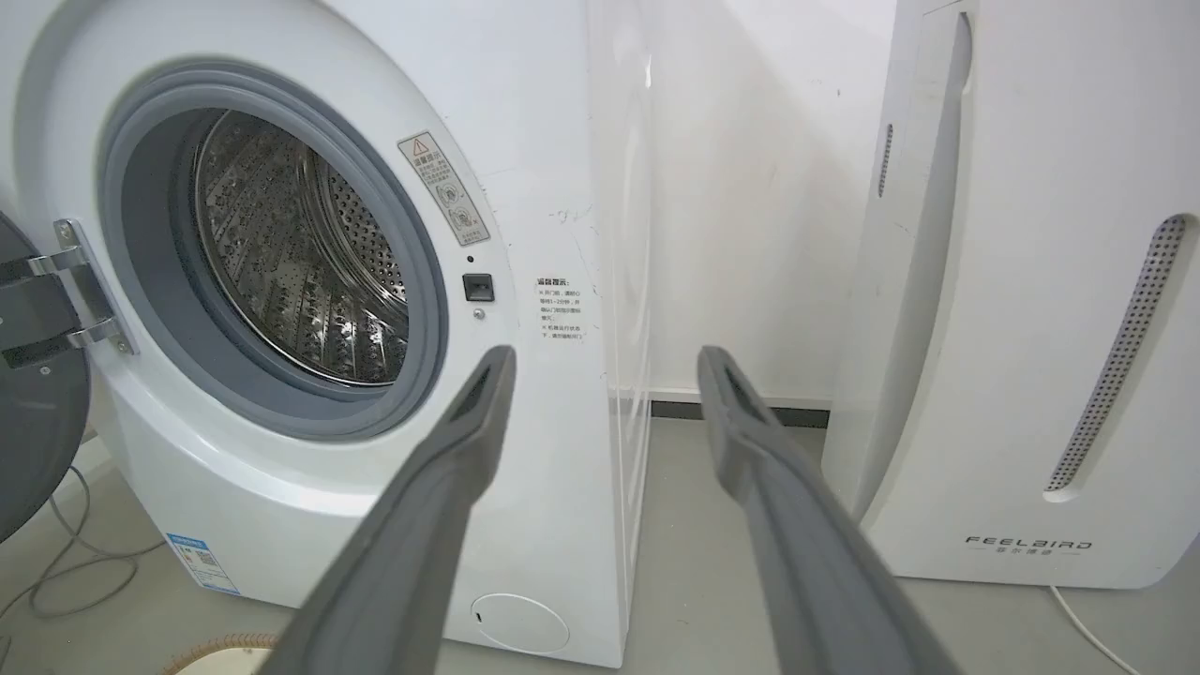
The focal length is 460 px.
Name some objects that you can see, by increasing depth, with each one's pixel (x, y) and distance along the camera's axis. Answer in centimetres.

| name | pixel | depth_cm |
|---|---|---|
| white air purifier | [1017, 394] | 45.2 |
| white washing machine | [277, 240] | 69.7 |

